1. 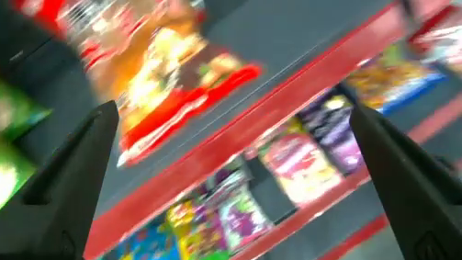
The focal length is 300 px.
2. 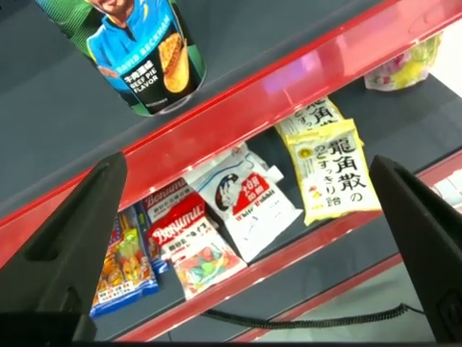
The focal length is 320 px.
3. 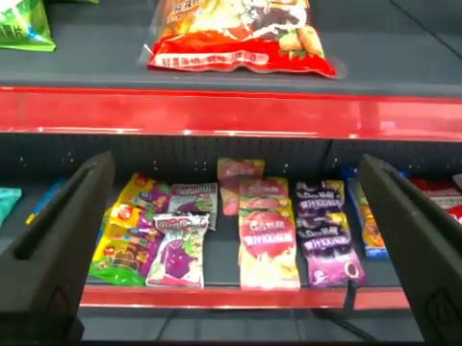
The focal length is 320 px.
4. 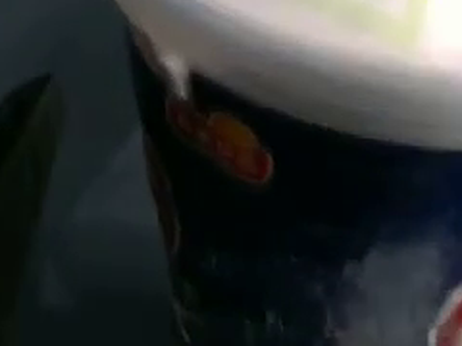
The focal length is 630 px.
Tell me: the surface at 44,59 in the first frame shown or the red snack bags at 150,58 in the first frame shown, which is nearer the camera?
The red snack bags at 150,58 in the first frame shown.
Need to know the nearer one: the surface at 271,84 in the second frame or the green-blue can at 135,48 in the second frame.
The green-blue can at 135,48 in the second frame.
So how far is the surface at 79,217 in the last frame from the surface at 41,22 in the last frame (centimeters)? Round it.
13 cm.
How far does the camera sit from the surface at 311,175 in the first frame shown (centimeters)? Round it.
66 cm.
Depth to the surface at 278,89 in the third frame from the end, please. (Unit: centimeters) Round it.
23 cm.
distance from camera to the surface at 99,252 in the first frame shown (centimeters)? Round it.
33 cm.
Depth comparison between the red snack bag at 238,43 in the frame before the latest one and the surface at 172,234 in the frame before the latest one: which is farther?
The surface at 172,234 in the frame before the latest one.
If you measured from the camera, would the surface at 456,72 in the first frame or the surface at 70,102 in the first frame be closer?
The surface at 70,102 in the first frame.
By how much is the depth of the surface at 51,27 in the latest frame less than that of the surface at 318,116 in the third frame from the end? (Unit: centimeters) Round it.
31 cm.
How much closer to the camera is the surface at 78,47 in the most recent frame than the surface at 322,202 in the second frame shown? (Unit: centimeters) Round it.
23 cm.
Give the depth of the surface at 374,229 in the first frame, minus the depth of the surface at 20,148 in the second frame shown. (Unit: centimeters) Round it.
69 cm.
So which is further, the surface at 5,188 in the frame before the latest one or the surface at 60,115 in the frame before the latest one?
The surface at 5,188 in the frame before the latest one.
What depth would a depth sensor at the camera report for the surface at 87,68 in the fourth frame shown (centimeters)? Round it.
33 cm.
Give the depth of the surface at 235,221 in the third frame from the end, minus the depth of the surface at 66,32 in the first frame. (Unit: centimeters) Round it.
26 cm.
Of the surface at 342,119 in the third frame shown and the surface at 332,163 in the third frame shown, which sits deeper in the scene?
The surface at 332,163 in the third frame shown.
